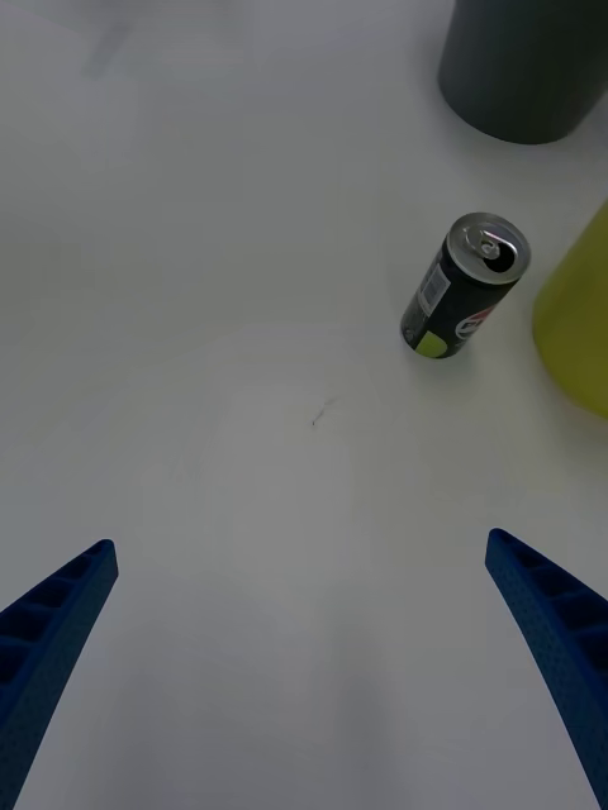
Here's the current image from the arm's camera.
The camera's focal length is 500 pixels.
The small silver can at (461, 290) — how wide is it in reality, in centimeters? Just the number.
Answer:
4.9
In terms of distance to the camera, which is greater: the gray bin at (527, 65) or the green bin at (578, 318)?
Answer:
gray bin
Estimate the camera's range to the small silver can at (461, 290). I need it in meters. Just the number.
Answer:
0.302
